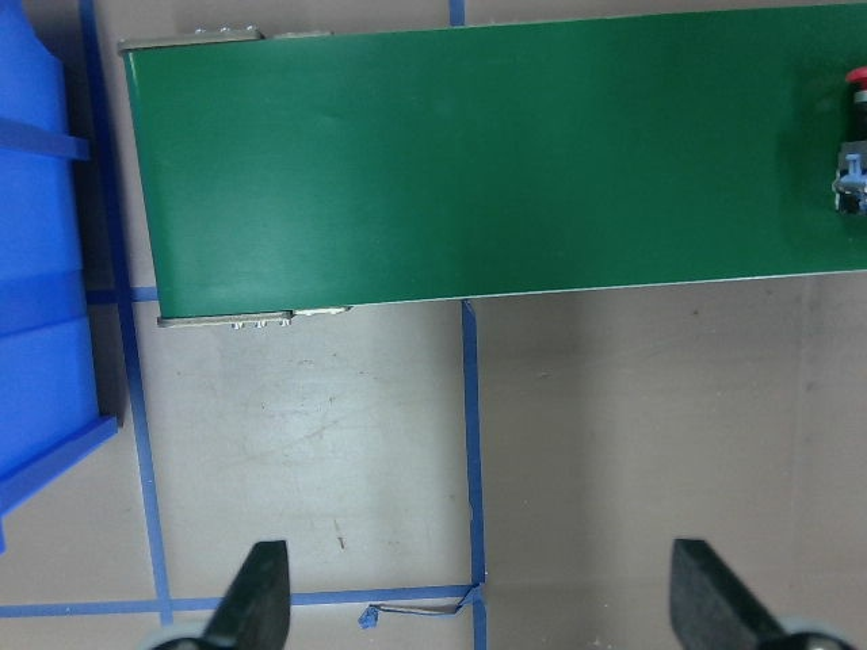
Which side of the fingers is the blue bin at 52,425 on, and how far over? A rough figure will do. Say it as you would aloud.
left by two hundred forty-eight millimetres
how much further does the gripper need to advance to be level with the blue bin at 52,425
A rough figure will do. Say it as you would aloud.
two hundred twenty millimetres
